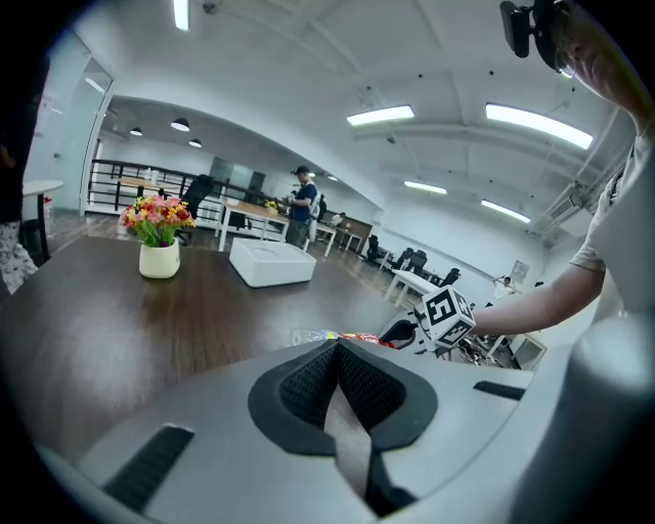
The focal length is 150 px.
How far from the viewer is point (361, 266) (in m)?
4.885

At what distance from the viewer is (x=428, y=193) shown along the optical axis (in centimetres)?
483.2

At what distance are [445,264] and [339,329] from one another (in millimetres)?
5489

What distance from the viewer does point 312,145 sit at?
10.729 feet

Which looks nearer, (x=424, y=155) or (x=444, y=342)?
(x=444, y=342)

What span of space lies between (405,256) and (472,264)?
2.181m

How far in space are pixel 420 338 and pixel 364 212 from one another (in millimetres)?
6536

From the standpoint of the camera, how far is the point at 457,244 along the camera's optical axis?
4.244 meters

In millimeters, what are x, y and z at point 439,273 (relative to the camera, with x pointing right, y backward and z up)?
(3496, -4652, -360)

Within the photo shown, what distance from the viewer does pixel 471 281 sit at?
155.27 inches

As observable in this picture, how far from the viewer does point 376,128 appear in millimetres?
3025

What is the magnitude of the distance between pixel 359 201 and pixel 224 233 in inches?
226.87

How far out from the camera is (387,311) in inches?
25.21

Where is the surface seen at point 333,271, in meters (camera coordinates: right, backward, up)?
(-0.013, -0.877, -0.049)

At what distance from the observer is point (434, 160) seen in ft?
10.485

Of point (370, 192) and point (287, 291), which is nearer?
point (287, 291)

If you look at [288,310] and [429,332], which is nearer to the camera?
[429,332]
